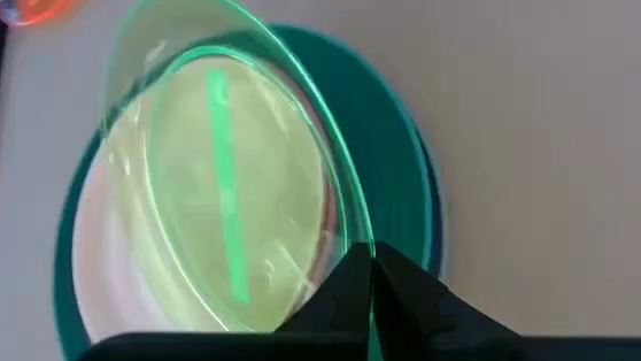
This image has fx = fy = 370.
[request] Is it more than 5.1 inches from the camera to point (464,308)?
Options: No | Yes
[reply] No
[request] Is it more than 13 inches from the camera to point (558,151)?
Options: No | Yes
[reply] No
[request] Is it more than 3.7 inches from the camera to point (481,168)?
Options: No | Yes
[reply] Yes
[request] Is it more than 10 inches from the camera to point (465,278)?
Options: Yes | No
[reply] No
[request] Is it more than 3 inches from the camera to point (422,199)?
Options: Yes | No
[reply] Yes
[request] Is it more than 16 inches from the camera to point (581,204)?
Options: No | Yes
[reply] No
